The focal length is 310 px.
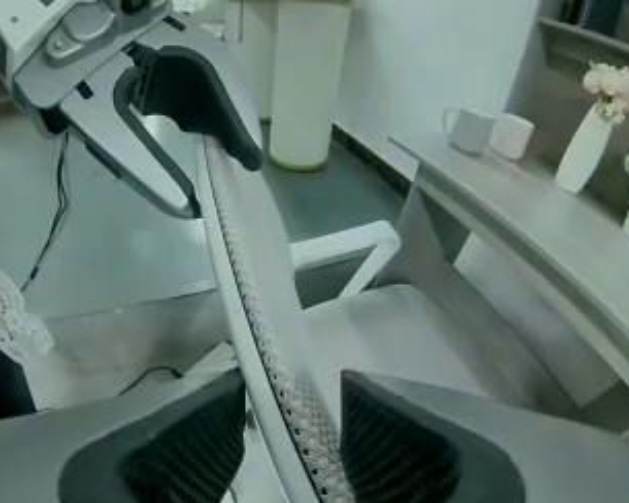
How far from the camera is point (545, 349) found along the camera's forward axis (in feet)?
2.552

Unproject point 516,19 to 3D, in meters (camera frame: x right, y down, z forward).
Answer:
(0.592, -0.649, 0.670)

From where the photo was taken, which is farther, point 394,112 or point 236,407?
point 394,112

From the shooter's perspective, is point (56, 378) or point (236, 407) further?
point (56, 378)

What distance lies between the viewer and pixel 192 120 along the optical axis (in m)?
0.204

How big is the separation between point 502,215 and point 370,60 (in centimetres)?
116.0

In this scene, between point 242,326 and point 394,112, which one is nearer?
point 242,326

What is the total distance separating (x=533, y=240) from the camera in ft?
1.399

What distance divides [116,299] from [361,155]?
1263 mm

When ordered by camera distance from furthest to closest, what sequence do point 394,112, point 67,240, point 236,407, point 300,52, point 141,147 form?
point 394,112, point 300,52, point 67,240, point 141,147, point 236,407

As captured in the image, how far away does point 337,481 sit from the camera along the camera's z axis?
3.73 inches

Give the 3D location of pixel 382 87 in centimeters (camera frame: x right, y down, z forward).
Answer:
(31.1, -72.6, 126.6)

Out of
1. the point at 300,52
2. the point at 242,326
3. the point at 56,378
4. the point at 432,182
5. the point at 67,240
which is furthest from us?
the point at 300,52

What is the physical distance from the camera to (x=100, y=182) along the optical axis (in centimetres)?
120.3

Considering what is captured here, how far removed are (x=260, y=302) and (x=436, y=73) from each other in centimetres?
118.7

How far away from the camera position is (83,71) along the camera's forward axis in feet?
0.425

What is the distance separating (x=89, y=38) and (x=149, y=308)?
0.761m

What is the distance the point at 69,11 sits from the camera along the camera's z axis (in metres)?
0.110

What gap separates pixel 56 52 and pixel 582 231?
2.365 ft

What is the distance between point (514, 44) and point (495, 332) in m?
0.830

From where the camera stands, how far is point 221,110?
0.176 meters

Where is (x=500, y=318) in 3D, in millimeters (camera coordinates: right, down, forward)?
(538, 199, 834)

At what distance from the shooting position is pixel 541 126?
2.349 feet
